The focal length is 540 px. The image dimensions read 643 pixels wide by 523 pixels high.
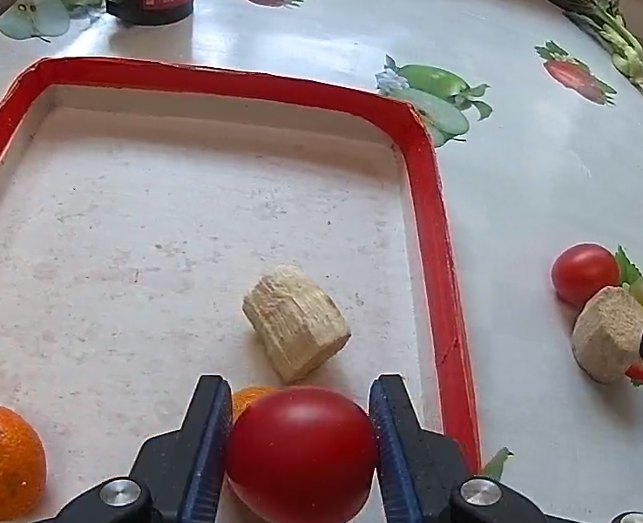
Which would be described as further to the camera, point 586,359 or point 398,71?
point 398,71

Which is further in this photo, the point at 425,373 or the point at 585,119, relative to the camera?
the point at 585,119

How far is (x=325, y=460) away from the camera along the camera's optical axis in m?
0.102

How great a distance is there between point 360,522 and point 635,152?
33.8 centimetres

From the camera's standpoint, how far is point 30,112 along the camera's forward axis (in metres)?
0.240

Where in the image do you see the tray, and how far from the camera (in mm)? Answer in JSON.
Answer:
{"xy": [433, 211], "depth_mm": 234}

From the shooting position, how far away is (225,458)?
0.110 m

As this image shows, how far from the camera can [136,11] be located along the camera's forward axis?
321mm

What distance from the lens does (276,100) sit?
0.269m

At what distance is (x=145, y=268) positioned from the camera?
21.1cm

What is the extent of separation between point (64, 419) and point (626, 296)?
0.787ft

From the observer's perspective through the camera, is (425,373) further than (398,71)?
No

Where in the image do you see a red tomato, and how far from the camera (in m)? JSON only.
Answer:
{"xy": [301, 456], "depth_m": 0.102}

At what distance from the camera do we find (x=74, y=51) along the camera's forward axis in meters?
0.298

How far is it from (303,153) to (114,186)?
9.6 centimetres

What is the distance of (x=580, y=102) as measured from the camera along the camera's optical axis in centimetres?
37.5

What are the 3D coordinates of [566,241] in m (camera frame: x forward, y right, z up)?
(0.274, 0.135, 0.010)

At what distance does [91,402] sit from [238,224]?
0.332 feet

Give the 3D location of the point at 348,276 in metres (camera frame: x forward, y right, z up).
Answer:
(0.230, 0.011, -0.007)
